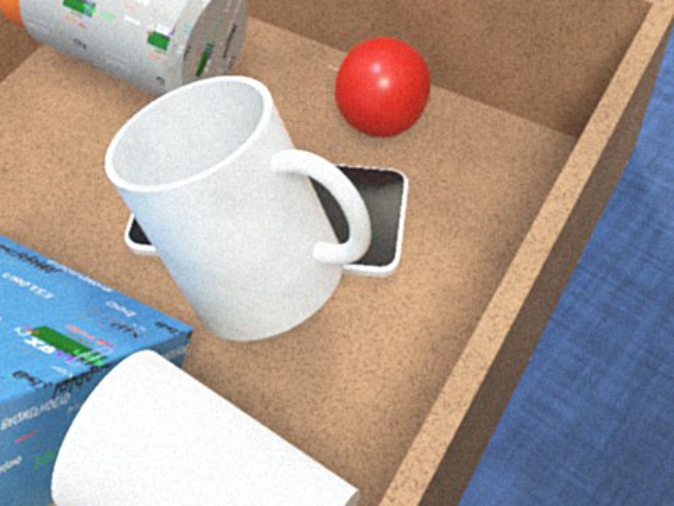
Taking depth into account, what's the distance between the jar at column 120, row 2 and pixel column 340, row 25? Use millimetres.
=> roughly 201 millimetres
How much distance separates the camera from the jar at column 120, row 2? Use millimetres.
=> roughly 489 millimetres
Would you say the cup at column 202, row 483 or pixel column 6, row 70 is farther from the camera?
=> pixel column 6, row 70
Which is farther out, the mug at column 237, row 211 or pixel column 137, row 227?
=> pixel column 137, row 227
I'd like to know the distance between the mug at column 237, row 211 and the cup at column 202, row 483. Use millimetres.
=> roughly 127 millimetres
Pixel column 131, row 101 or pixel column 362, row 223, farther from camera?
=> pixel column 131, row 101
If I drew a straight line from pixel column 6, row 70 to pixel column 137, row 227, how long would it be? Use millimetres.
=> roughly 170 millimetres
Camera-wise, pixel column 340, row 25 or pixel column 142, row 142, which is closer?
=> pixel column 142, row 142
